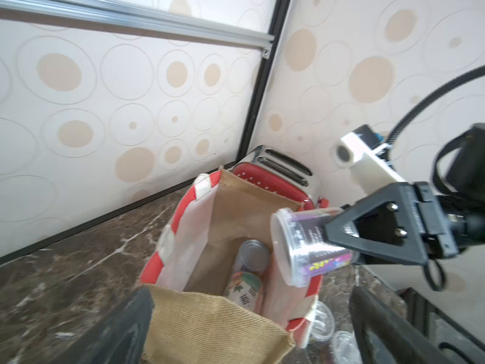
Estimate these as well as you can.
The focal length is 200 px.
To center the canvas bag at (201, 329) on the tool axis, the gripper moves 6.3 cm to the left and 19.0 cm down.
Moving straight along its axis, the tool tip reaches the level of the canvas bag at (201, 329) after 9.2 cm.
